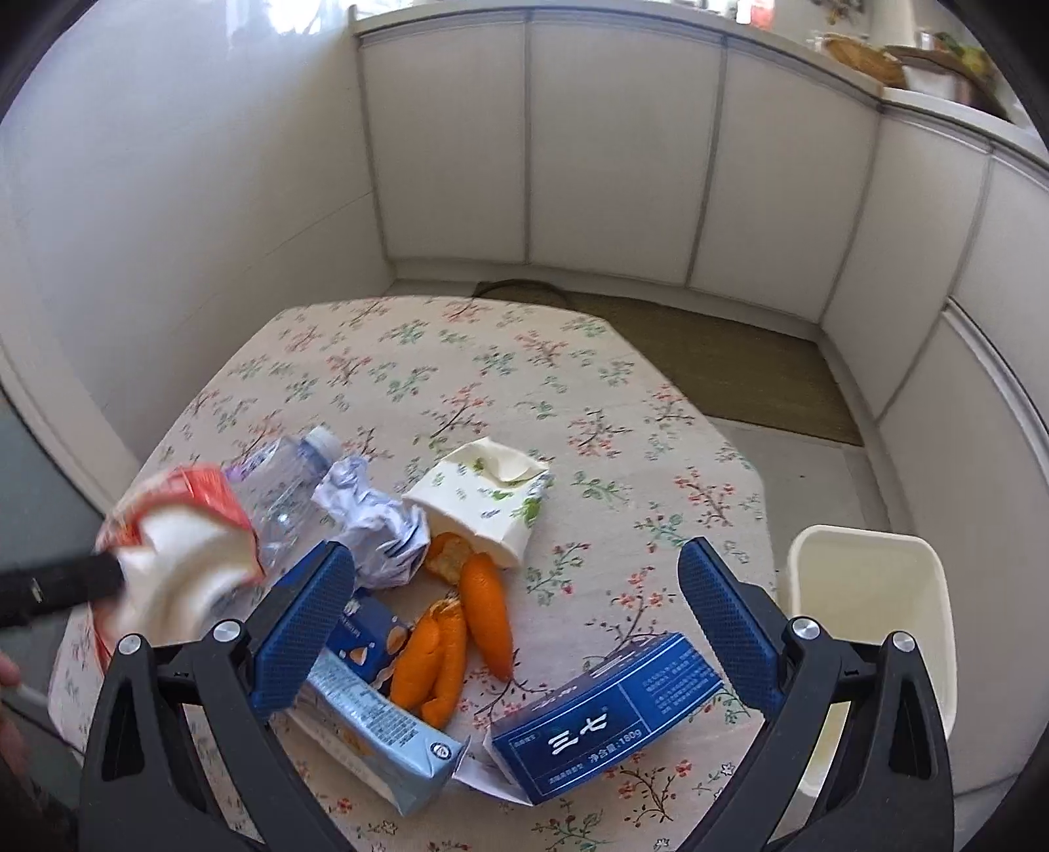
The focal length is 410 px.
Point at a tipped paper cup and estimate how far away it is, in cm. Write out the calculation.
Position in the image: (486, 498)
Endpoints: (430, 469), (535, 520)
Size in the image = sqrt((535 - 430)^2 + (520 - 469)^2) = 117 px
Actual size: about 7.9 cm
Depth = focal length * actual size / size in the image = 410 * 7.9 / 117 = 27.7 cm
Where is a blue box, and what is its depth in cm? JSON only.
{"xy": [610, 714], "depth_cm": 14.9}
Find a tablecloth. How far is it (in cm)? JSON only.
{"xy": [459, 367], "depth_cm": 38.4}
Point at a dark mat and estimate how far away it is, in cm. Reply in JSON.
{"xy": [722, 367], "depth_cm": 81.6}
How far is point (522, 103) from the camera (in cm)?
64.6
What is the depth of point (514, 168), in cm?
77.1
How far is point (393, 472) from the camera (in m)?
0.312
